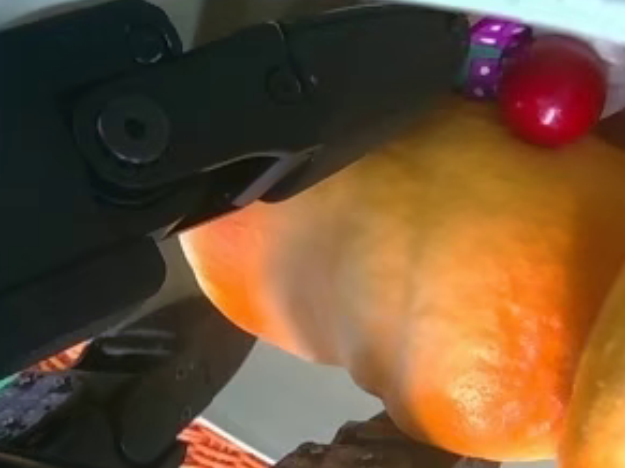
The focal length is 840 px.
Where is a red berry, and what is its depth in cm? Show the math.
Location: (555, 82)
Endpoints: (515, 133), (594, 54)
Apparent span = √((594 − 515)² + (133 − 54)²) = 112 px
Actual span ≈ 1.3 cm
Distance from the camera = focal length × actual span / apparent span = 840 × 1.3 / 112 = 9.8 cm
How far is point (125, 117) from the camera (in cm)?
7.7
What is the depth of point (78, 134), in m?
0.076
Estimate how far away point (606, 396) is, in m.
0.086
